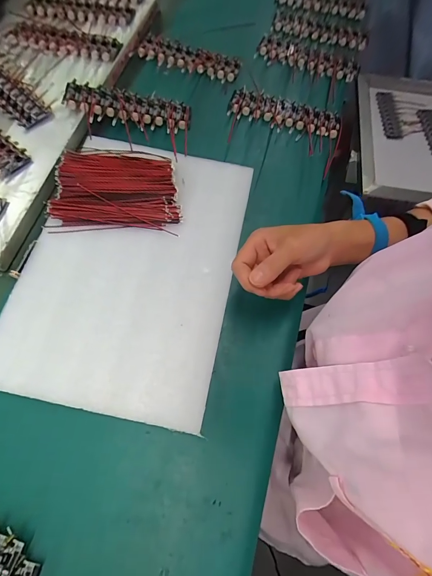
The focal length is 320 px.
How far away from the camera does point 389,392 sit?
0.699 feet

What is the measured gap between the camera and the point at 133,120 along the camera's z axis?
421 mm

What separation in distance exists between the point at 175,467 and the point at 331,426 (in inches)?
5.64

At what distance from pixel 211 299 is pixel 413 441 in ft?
0.70

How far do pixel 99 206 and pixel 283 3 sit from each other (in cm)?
54.5

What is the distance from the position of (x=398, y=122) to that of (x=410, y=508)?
95.5cm

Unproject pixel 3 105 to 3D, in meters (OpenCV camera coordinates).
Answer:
(-0.276, -0.237, 0.417)

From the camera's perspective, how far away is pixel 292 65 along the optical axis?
1.693 feet

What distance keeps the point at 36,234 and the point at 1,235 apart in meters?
0.03

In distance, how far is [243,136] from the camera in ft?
1.45

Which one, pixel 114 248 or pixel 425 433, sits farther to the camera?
pixel 114 248

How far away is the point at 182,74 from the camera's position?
18.80 inches

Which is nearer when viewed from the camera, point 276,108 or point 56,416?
point 56,416

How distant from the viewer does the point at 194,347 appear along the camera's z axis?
0.32 metres

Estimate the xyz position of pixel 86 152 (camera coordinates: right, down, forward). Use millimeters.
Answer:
(-160, -167, 398)

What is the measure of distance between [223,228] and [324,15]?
0.50 metres

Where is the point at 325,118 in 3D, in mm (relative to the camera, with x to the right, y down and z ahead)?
(157, -244, 464)

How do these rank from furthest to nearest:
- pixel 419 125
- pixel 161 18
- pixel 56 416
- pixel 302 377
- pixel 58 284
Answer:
pixel 419 125
pixel 161 18
pixel 58 284
pixel 56 416
pixel 302 377

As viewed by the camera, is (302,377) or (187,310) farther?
(187,310)

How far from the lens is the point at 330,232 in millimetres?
304

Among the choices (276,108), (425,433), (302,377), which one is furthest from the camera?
(276,108)

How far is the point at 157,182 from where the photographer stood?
379 mm

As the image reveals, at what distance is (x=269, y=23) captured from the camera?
629 millimetres
